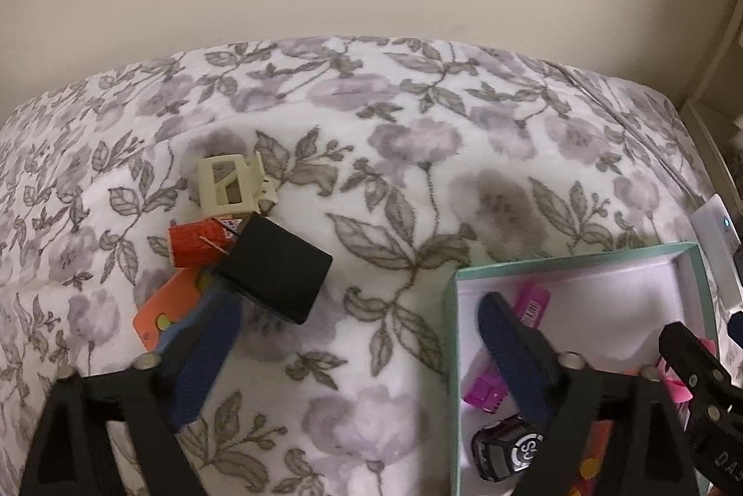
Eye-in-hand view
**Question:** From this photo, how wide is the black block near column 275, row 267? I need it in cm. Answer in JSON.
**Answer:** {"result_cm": 4.9}

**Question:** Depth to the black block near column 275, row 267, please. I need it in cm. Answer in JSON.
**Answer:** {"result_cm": 15.2}

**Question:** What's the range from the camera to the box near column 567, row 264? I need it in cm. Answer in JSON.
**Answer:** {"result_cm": 15.6}

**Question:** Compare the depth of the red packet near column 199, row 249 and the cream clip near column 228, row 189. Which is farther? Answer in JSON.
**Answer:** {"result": "cream clip"}

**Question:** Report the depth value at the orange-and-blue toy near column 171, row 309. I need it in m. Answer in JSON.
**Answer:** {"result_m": 0.157}

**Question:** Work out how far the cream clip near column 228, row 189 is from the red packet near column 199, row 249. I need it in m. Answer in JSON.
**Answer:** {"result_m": 0.051}

